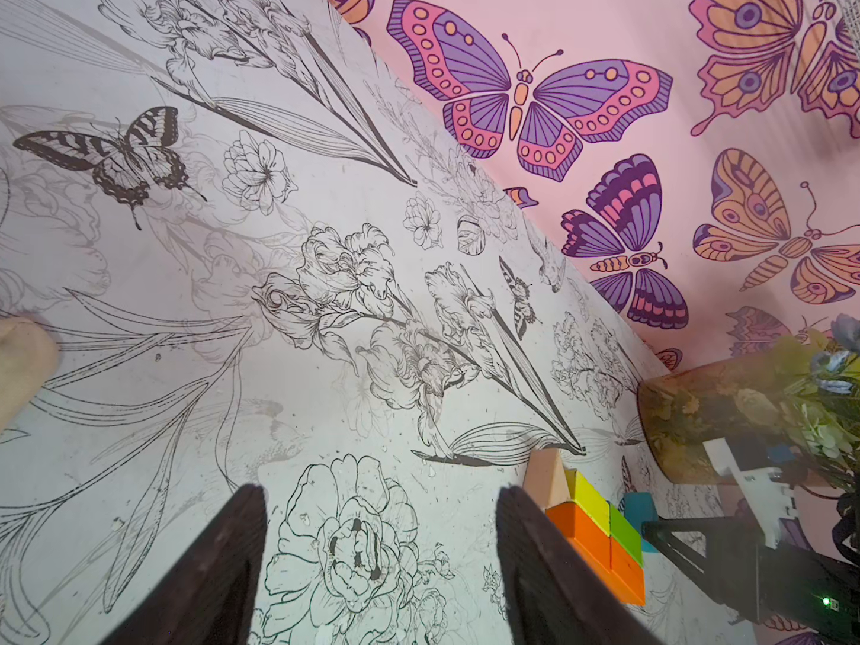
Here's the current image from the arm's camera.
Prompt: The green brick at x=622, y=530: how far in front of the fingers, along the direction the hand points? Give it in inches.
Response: 7.1

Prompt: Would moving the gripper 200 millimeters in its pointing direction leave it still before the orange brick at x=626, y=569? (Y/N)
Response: N

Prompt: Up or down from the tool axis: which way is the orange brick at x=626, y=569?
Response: down

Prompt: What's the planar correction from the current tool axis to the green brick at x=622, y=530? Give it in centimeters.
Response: right: 23.1, down: 28.7

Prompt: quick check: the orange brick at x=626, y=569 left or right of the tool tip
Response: right

